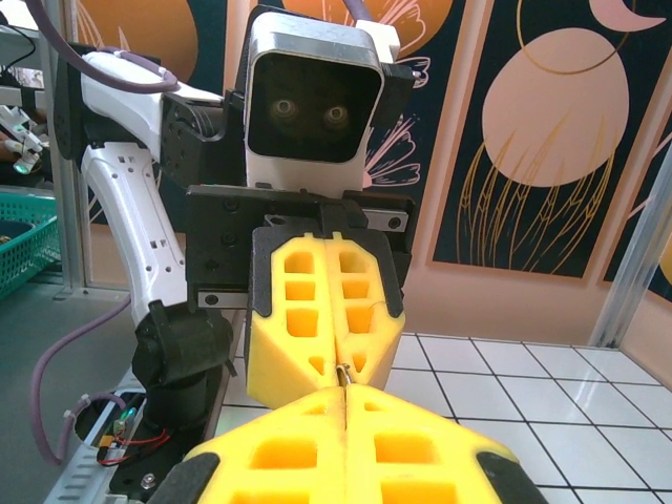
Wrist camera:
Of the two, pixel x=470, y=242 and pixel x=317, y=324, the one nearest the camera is pixel x=317, y=324.
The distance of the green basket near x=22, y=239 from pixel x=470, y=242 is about 28.9 inches.
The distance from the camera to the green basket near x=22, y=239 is 24.5 inches.
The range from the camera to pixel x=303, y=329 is 5.1 inches.
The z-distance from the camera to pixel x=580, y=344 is 33.7 inches.
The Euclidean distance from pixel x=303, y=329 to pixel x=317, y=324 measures 0.2 inches.
